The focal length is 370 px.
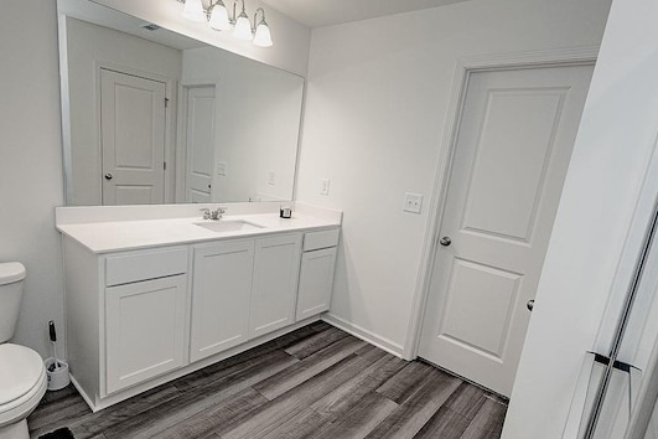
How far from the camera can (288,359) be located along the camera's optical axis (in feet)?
8.24

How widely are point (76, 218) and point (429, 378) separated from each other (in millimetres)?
2371

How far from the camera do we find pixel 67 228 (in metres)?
1.88

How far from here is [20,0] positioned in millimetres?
1659

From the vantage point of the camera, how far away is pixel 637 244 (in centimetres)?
89

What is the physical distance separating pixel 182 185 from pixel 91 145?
1.98 feet

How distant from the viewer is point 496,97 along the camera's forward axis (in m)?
2.31

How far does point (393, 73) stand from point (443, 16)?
435 millimetres

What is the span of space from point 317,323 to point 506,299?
1491mm

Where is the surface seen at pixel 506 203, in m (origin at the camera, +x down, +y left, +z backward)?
(-0.09, -1.07, -2.29)

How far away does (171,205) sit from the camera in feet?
7.88

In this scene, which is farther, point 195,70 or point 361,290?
point 361,290

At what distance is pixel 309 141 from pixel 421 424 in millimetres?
2215

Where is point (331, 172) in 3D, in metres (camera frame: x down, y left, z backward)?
(-0.37, -0.01, -3.02)

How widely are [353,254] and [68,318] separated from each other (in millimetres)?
1923

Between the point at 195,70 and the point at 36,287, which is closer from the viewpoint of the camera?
the point at 36,287

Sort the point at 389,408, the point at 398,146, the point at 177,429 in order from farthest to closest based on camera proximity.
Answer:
the point at 398,146, the point at 389,408, the point at 177,429

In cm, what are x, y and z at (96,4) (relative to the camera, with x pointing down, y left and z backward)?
(-109, 118, -188)

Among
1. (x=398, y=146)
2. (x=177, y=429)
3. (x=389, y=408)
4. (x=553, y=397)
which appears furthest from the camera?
(x=398, y=146)

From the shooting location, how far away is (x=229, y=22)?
243cm

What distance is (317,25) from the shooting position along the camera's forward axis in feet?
9.74

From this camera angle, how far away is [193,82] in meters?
2.38

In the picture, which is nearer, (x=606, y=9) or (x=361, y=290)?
(x=606, y=9)
